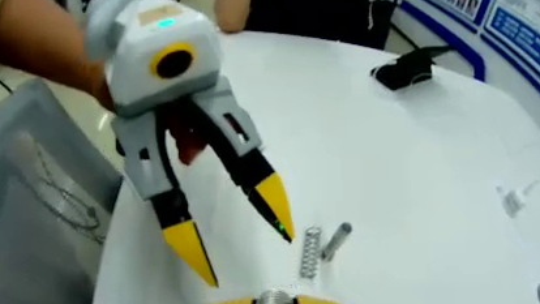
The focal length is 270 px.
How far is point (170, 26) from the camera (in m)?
0.124
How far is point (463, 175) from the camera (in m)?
0.382
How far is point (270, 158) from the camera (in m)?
0.343
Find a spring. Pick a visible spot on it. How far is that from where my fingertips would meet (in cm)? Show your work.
Where the fingertips would meet: at (284, 292), depth ≈ 12.5 cm
Spring: at (311, 257), depth ≈ 25.7 cm
Ahead = object depth - fingertip depth = 25.7 - 12.5 = 13.2 cm
Right of the fingertips ≈ 3.0 cm
Down from the fingertips ≈ 2.6 cm
Total distance = √(ahead² + right² + down²) = √(13.2² + 3.0² + 2.6²) = 13.8 cm
